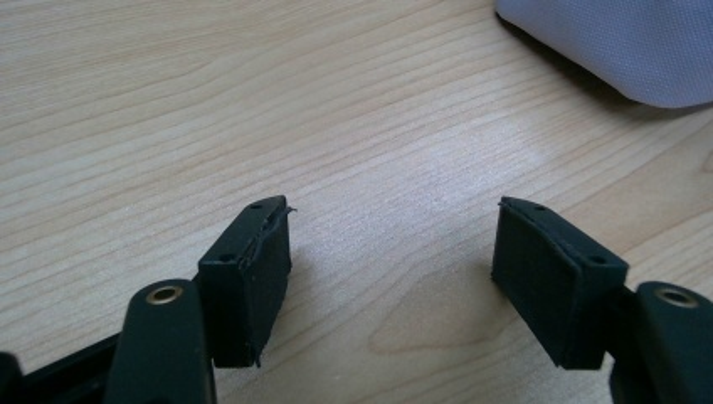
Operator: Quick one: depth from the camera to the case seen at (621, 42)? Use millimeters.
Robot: 124 millimeters
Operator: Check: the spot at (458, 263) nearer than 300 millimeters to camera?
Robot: Yep
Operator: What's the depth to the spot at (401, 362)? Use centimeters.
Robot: 9.4 centimeters
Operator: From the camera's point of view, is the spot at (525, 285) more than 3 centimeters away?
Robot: Yep
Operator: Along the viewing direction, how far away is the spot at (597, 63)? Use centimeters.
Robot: 13.1 centimeters
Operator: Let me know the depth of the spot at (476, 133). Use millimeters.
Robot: 132 millimeters
